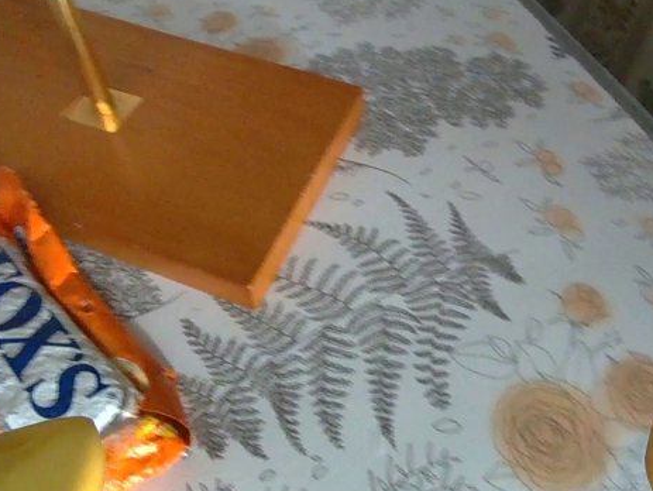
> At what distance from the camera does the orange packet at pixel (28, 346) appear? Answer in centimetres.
Estimated at 18.0 centimetres.
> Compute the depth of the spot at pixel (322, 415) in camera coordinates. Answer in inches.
7.7 inches.
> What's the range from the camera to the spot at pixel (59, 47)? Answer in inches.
Maybe 11.2 inches.
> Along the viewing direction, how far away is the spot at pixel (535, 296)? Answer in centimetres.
22.0 centimetres from the camera.
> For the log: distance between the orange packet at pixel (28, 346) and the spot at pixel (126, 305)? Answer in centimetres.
Roughly 4.4 centimetres in a straight line.
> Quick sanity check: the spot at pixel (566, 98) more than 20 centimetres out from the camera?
yes
